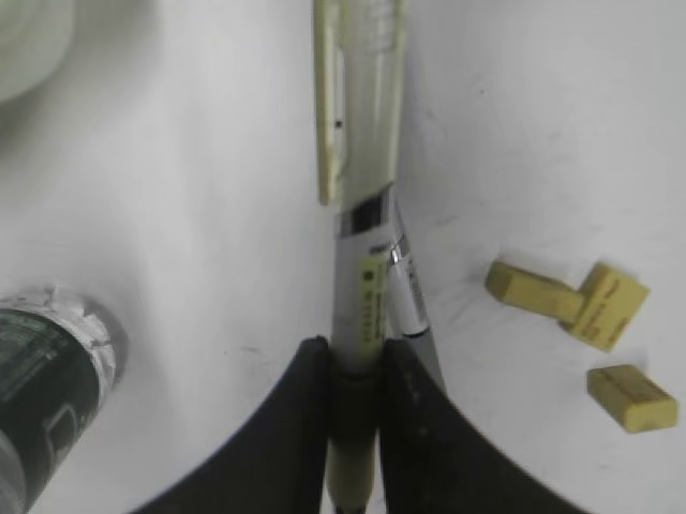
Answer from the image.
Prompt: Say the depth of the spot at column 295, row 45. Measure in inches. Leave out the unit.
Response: 7.8

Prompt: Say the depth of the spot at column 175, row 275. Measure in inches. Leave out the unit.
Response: 8.6

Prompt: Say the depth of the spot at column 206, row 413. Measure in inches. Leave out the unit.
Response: 9.2

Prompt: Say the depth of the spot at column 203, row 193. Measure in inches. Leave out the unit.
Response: 8.3

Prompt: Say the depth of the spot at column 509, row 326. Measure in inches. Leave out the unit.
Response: 9.1

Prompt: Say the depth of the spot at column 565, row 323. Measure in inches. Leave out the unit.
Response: 8.9

